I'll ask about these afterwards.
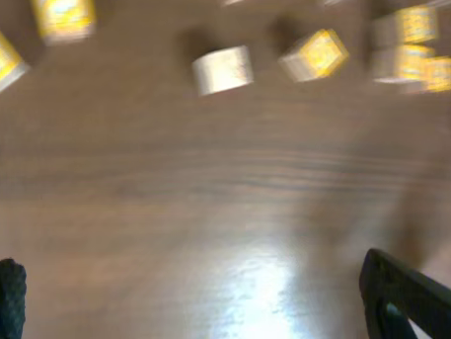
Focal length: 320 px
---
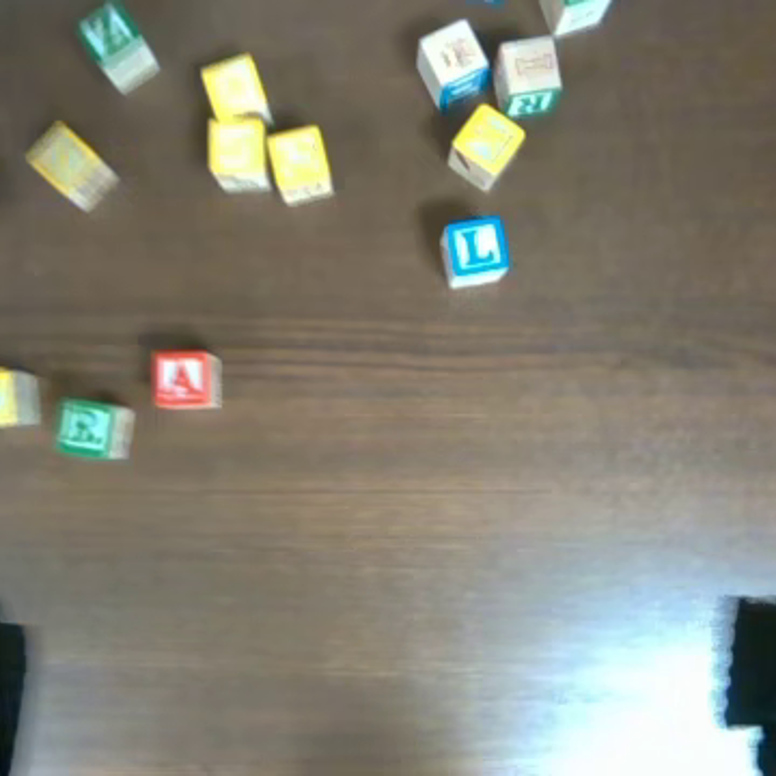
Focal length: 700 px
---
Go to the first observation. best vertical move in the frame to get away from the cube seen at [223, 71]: down
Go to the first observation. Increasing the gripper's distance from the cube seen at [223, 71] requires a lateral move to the left.
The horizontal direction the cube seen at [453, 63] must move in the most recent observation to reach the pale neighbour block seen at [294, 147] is left.
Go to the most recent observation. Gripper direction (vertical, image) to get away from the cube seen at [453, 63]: down.
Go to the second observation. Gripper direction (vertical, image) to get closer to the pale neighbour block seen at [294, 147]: up.
